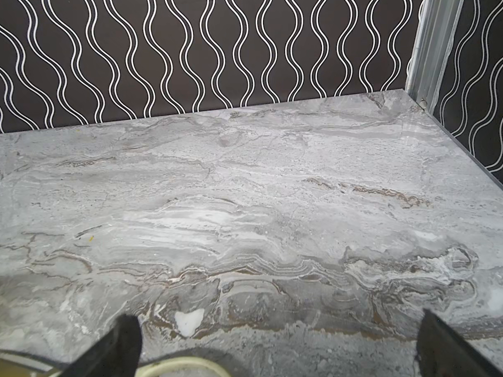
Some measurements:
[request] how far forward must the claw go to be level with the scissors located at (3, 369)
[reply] around 50 mm
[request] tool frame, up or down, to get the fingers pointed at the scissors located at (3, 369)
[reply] down
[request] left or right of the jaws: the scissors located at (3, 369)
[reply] left
